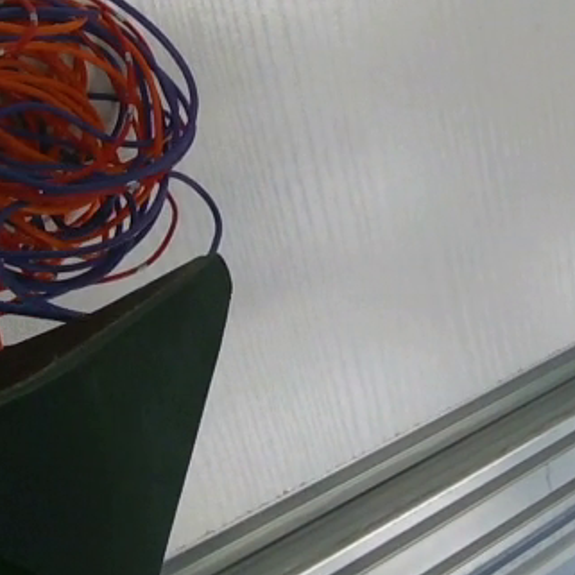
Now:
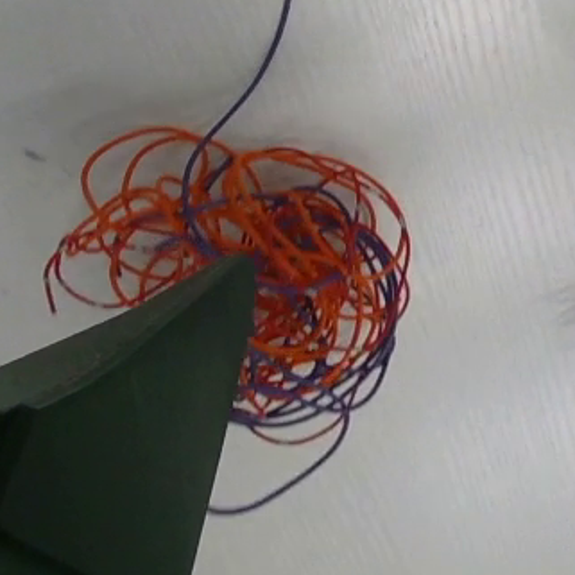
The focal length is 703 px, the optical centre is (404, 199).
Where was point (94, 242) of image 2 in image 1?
out of view
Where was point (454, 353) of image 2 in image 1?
hidden
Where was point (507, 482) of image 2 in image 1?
[243, 345]
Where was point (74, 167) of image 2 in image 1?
out of view
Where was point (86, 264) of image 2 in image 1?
out of view
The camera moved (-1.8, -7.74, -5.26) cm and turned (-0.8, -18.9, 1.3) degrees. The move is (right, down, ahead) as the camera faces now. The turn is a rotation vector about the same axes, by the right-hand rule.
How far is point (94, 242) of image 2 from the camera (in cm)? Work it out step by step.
In image 1: out of view, so can't triangulate
Depth: about 25.0 cm
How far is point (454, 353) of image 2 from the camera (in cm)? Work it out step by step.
In image 1: hidden, so can't triangulate
Depth: about 28.9 cm
